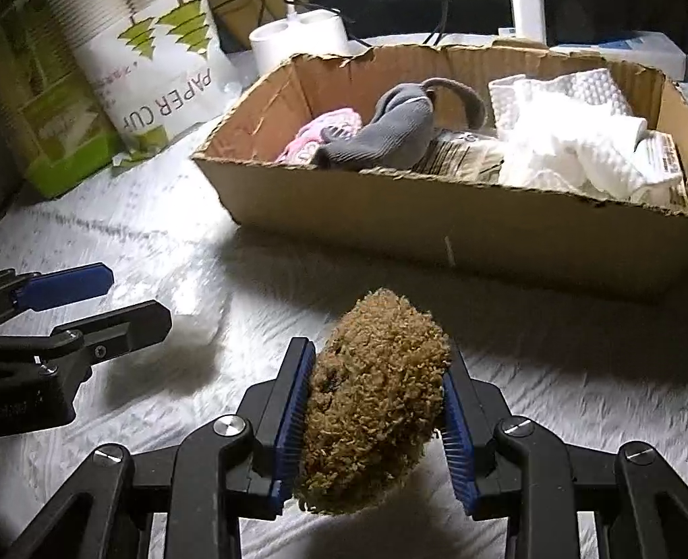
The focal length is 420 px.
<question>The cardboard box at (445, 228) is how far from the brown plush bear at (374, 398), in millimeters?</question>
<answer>104</answer>
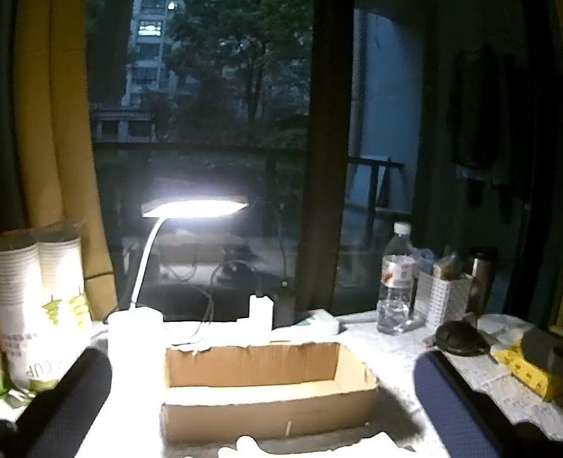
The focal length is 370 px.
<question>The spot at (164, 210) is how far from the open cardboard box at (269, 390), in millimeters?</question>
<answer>298</answer>
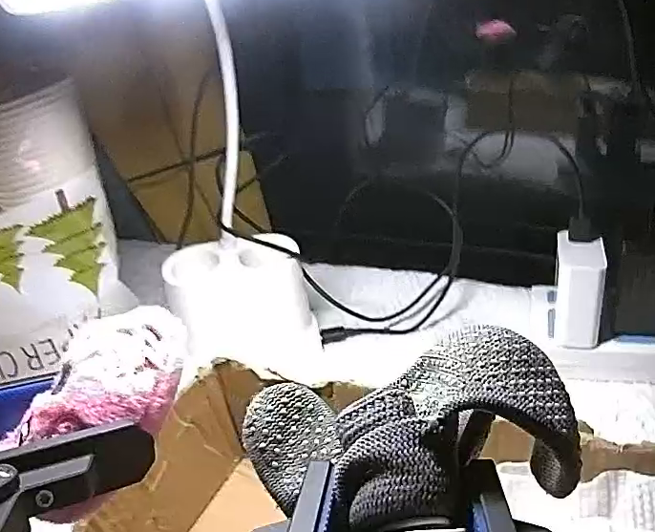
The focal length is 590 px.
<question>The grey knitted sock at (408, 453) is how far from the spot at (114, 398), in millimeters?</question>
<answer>92</answer>
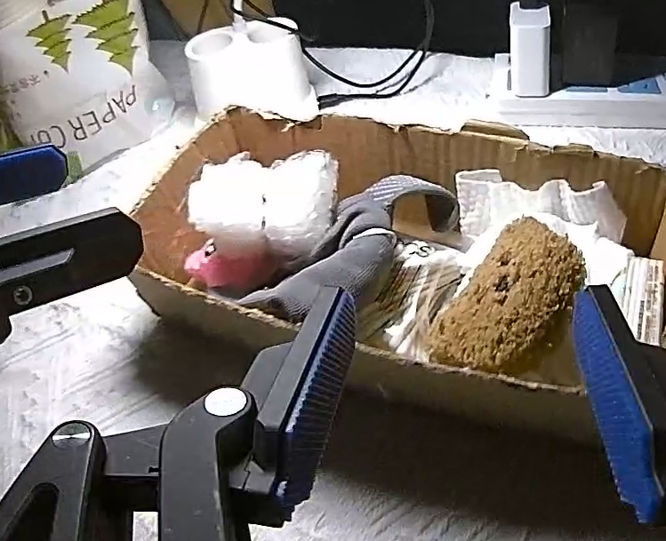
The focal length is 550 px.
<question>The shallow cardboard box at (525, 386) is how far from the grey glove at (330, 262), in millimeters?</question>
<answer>96</answer>
